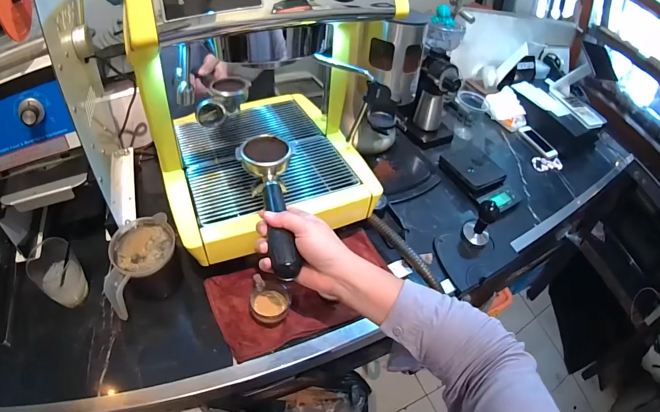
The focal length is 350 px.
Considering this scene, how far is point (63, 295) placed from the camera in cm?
42.1

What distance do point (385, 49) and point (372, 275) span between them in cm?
41.0

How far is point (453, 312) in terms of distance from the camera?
1.161 ft

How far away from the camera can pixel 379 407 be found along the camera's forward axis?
4.093 feet

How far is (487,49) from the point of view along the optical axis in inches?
38.41

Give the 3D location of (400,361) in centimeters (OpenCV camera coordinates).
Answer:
(10.4, 21.1, 44.7)

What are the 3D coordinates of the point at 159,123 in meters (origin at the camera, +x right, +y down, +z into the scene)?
(-0.238, -0.117, 0.449)

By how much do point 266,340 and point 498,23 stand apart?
1.089 metres

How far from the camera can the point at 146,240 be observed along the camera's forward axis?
0.469 metres

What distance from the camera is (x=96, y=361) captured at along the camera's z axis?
40.3 cm

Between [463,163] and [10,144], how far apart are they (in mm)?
836

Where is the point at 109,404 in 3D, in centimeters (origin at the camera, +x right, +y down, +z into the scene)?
(-28.6, 28.3, 35.9)

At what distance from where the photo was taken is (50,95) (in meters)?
0.307

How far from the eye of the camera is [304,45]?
0.395m

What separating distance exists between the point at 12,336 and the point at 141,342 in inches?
9.31

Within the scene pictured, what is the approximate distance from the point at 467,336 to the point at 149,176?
0.723 m

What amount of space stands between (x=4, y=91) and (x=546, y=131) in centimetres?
121.1

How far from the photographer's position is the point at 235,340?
0.466 meters
